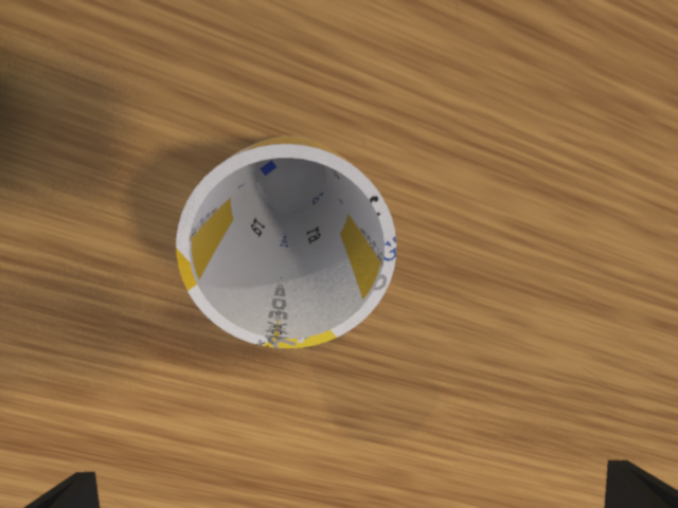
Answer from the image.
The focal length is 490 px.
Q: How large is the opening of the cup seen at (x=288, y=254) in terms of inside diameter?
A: 0.041 m
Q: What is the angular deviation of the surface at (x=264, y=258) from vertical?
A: 7 deg
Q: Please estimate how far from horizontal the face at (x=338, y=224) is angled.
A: 82 deg
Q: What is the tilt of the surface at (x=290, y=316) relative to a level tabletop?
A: 86 deg
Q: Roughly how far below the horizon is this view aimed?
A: 68 deg
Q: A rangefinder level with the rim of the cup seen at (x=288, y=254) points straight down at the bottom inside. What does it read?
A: 0.071 m
